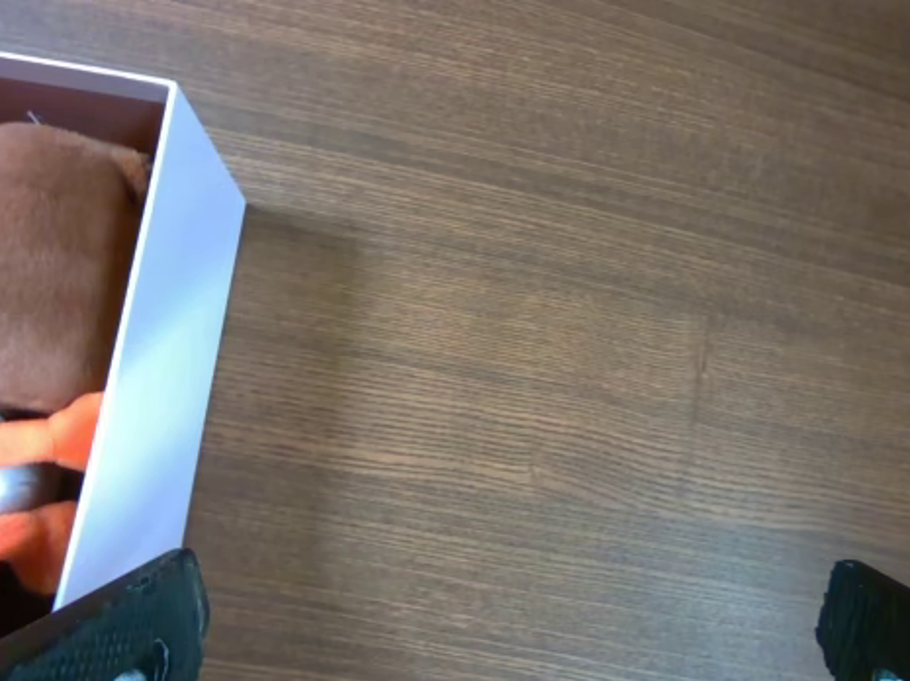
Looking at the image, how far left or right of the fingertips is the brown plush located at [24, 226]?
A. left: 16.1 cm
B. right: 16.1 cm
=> A
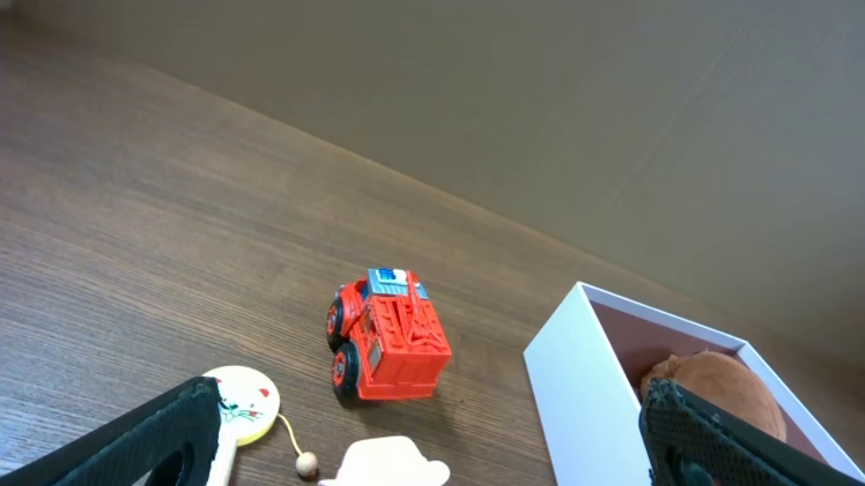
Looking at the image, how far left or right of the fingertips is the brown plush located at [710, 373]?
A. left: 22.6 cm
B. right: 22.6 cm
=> B
